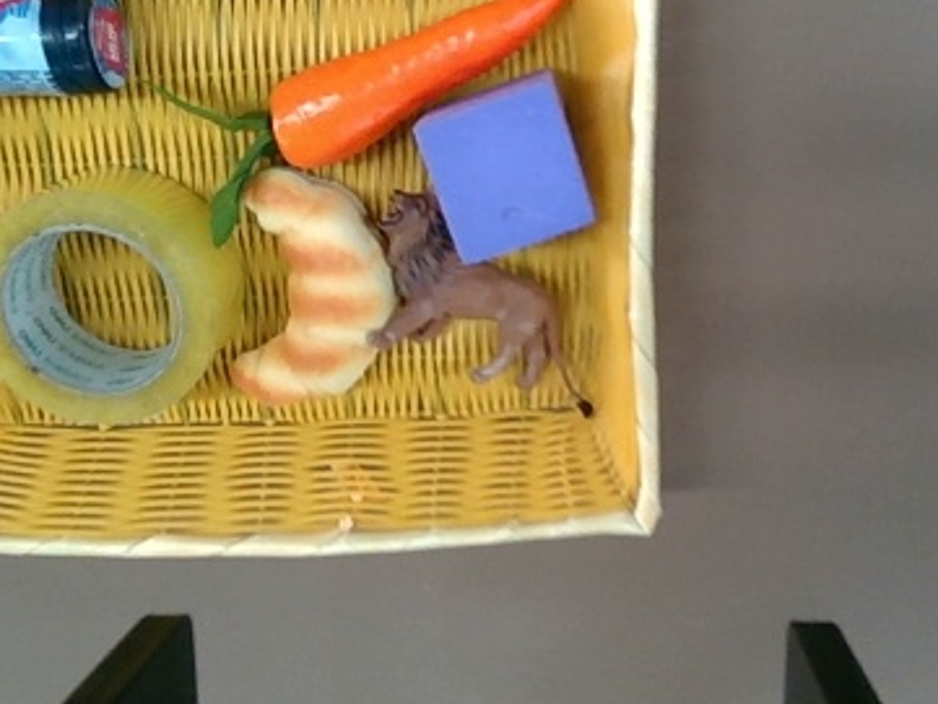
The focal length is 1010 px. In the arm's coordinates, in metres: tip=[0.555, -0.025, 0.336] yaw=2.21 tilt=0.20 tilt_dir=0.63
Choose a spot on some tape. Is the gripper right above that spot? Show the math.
Tape: at (89, 380)
Spot straight below the gripper: (536, 224)
Error right in the image ≈ -0.210 m
Error up in the image ≈ -0.080 m
Image right, in the arm's axes = (cos(yaw), sin(yaw)) = (cos(2.21), sin(2.21)) = (-0.597, 0.803)
Image up, in the arm's axes = (-sin(yaw), cos(yaw)) = (-0.803, -0.597)
Move = error right × image right + error up × image up = -0.210 × (-0.597, 0.803) + (-0.080) × (-0.803, -0.597) = (0.190, -0.121) m
New position = tip + move = (0.555, -0.025) + (0.190, -0.121) = (0.745, -0.146) m
Distance to move = √(0.190² + (-0.121)²) = 0.225 m
Lined up (within 0.02 m)? 0.225 ≥ 0.02, so no
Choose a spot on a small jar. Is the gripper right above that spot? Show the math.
Small jar: at (50, 40)
Spot straight below the gripper: (536, 224)
Error right in the image ≈ -0.196 m
Error up in the image ≈ 0.076 m
Image right, in the arm's axes = (cos(yaw), sin(yaw)) = (cos(2.21), sin(2.21)) = (-0.597, 0.803)
Image up, in the arm's axes = (-sin(yaw), cos(yaw)) = (-0.803, -0.597)
Move = error right × image right + error up × image up = -0.196 × (-0.597, 0.803) + 0.076 × (-0.803, -0.597) = (0.056, -0.203) m
New position = tip + move = (0.555, -0.025) + (0.056, -0.203) = (0.611, -0.228) m
Distance to move = √(0.056² + (-0.203)²) = 0.211 m
Lined up (within 0.02 m)? 0.211 ≥ 0.02, so no
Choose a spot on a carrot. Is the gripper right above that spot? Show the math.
Carrot: at (328, 113)
Spot straight below the gripper: (536, 224)
Error right in the image ≈ -0.089 m
Error up in the image ≈ 0.043 m
Image right, in the arm's axes = (cos(yaw), sin(yaw)) = (cos(2.21), sin(2.21)) = (-0.597, 0.803)
Image up, in the arm's axes = (-sin(yaw), cos(yaw)) = (-0.803, -0.597)
Move = error right × image right + error up × image up = -0.089 × (-0.597, 0.803) + 0.043 × (-0.803, -0.597) = (0.019, -0.097) m
New position = tip + move = (0.555, -0.025) + (0.019, -0.097) = (0.574, -0.122) m
Distance to move = √(0.019² + (-0.097)²) = 0.099 m
Lined up (within 0.02 m)? 0.099 ≥ 0.02, so no
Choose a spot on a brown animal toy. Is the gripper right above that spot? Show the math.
Brown animal toy: at (437, 287)
Spot straight below the gripper: (536, 224)
Error right in the image ≈ -0.046 m
Error up in the image ≈ -0.037 m
Image right, in the arm's axes = (cos(yaw), sin(yaw)) = (cos(2.21), sin(2.21)) = (-0.597, 0.803)
Image up, in the arm's axes = (-sin(yaw), cos(yaw)) = (-0.803, -0.597)
Move = error right × image right + error up × image up = -0.046 × (-0.597, 0.803) + (-0.037) × (-0.803, -0.597) = (0.057, -0.015) m
New position = tip + move = (0.555, -0.025) + (0.057, -0.015) = (0.612, -0.040) m
Distance to move = √(0.057² + (-0.015)²) = 0.059 m
Lined up (within 0.02 m)? 0.059 ≥ 0.02, so no
